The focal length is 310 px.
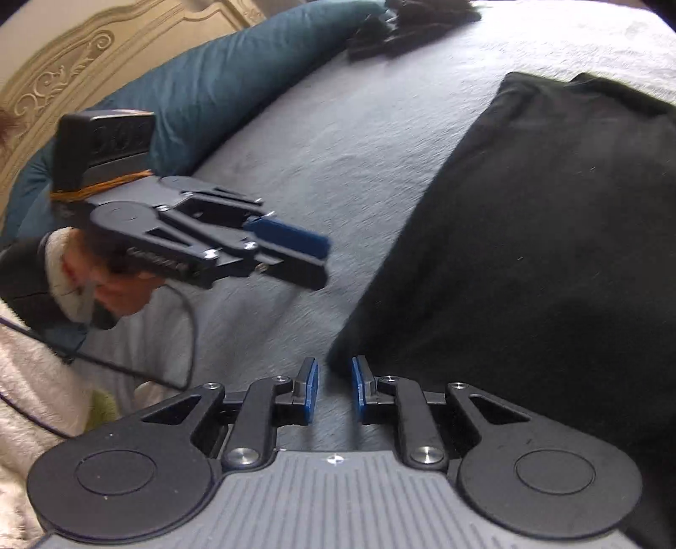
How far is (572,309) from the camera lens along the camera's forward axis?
0.399 feet

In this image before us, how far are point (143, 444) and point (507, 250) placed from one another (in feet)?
0.608

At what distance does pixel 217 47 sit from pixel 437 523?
87.6cm

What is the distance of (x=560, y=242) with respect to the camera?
0.459ft

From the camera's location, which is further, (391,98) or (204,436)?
(391,98)

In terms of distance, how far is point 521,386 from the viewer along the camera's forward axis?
12.6cm

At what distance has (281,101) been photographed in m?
0.562

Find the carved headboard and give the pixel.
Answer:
[85,50]

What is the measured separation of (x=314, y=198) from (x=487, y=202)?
18.8cm

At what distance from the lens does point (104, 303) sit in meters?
0.219

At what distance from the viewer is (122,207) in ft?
0.574

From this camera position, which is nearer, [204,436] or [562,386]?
[204,436]

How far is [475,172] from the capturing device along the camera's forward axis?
0.203 m

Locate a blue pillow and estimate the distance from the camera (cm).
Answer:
(220, 80), 52.5 cm

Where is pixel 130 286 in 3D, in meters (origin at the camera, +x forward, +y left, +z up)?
(0.213, 0.162, 0.003)

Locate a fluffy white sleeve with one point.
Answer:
(59, 273)

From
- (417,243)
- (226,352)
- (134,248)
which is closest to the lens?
(134,248)

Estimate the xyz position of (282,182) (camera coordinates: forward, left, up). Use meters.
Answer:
(0.368, 0.064, 0.132)

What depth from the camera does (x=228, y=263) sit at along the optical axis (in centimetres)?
18.8

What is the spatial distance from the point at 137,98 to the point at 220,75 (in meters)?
0.239
